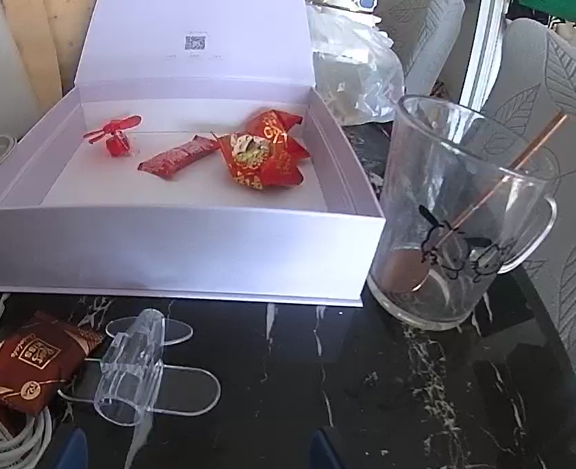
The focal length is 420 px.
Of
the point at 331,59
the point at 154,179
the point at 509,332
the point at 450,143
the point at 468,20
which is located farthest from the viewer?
the point at 468,20

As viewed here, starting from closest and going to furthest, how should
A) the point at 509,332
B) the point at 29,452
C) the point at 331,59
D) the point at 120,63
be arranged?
the point at 29,452 → the point at 509,332 → the point at 120,63 → the point at 331,59

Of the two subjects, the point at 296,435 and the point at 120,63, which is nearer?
the point at 296,435

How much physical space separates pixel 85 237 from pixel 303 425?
0.139 meters

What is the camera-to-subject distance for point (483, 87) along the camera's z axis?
182.9 cm

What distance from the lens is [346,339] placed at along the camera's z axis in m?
0.217

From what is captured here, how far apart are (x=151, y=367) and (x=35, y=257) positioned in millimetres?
94

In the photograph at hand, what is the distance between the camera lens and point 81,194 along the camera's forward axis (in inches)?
11.42

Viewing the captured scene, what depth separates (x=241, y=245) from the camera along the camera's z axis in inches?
8.12

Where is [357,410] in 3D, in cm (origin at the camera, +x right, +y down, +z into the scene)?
(3.5, 7.9, 18.3)

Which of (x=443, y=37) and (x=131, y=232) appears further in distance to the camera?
(x=443, y=37)

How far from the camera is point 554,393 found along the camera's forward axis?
209mm

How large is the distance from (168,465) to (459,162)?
0.173 meters

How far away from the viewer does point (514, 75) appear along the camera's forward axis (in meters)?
0.506

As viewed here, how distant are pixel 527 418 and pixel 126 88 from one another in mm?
401

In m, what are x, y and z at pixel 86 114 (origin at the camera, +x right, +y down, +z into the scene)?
(-0.185, -0.124, 0.363)

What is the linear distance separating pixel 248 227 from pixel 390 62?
321 millimetres

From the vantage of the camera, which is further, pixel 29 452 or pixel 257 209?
pixel 257 209

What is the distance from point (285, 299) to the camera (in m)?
0.230

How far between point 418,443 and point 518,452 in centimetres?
6.2

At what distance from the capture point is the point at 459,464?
0.166 m

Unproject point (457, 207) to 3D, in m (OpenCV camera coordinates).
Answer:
(0.076, -0.015, 0.177)

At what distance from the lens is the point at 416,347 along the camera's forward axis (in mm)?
220
